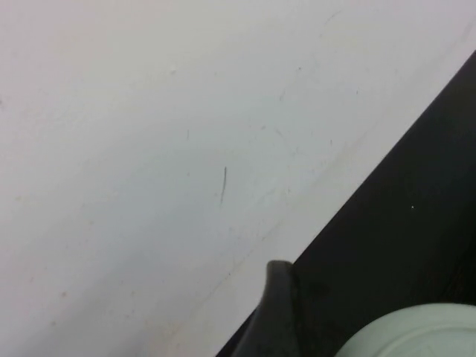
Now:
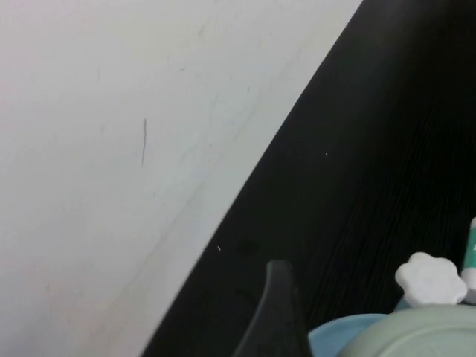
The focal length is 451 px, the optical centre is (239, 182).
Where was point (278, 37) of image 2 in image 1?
[366, 96]
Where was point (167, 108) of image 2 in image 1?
[246, 159]
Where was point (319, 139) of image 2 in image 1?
[406, 192]
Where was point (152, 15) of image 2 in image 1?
[237, 86]
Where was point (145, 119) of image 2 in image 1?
[225, 167]
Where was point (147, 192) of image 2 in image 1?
[223, 227]
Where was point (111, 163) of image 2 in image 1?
[192, 201]
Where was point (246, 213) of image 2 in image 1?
[321, 256]
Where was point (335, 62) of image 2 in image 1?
[436, 117]
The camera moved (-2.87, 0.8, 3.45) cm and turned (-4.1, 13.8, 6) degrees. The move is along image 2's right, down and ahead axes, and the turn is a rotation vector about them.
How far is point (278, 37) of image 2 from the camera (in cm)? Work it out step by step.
Same point in image 1: (366, 96)
Lens distortion: small
Corrected for the turn = (366, 96) rotated by (4.1, -13.8, -6) degrees = (244, 59)
Parallax in x = 244 - 278 = -34 px
Pixels from centre = 244 - 239 = 5 px
Depth = (focal length * move right - pixels from centre * move ahead) / parallax = (451 * (-2.87) - 5 * 3.45) / (-34) = (-1294.37 - 17.25) / (-34) = -1311.62 / (-34) = 38.6 cm
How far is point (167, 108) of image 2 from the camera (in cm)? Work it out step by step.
Same point in image 1: (246, 159)
Lens distortion: small
Corrected for the turn = (246, 159) rotated by (4.1, -13.8, -6) degrees = (131, 131)
Parallax in x = 131 - 167 = -36 px
Pixels from centre = 131 - 239 = -108 px
Depth = (focal length * move right - pixels from centre * move ahead) / parallax = (451 * (-2.87) - (-108) * 3.45) / (-36) = (-1294.37 - (-372.6)) / (-36) = -921.77 / (-36) = 25.6 cm
